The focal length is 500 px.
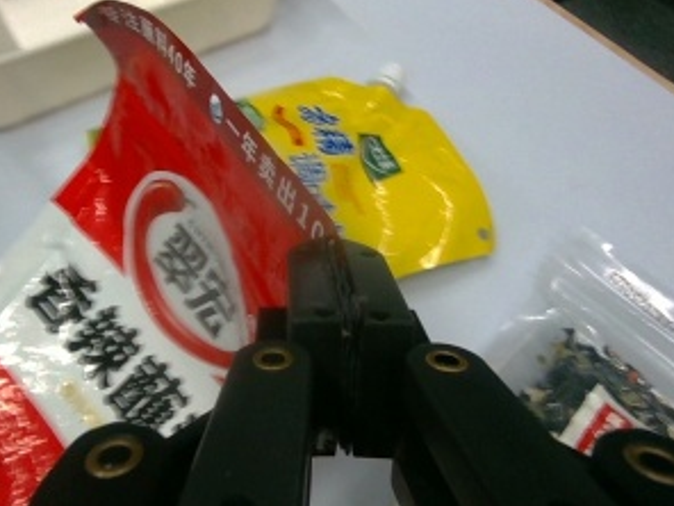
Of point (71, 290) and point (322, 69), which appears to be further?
point (322, 69)

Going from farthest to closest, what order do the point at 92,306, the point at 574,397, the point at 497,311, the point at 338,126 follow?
the point at 338,126
the point at 497,311
the point at 574,397
the point at 92,306

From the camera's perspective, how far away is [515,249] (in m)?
0.29

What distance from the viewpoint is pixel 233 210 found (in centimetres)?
14.1

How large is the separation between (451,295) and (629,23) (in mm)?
1611

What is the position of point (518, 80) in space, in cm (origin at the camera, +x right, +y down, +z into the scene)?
(12.4, -11.9, 36.0)

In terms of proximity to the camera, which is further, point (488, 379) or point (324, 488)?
point (324, 488)

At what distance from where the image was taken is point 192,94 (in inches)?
5.24

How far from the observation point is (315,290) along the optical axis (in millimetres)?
87

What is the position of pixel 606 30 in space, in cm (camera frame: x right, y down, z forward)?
(75.3, -62.4, 148.4)

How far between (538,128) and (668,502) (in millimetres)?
319

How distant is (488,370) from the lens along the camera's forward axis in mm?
71

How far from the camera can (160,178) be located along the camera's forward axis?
173 mm

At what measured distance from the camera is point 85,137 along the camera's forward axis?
27.9 centimetres

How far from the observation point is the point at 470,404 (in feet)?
0.21

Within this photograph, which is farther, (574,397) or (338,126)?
(338,126)

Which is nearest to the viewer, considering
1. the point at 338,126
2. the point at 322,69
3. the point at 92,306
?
the point at 92,306

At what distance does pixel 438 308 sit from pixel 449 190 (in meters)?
0.07

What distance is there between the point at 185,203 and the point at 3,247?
0.14m

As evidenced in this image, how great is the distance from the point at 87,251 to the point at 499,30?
336mm

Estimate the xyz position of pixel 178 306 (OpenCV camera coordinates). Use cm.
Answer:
(-6.0, 2.0, 18.3)

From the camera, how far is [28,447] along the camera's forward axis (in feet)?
0.58

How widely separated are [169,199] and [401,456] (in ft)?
0.42
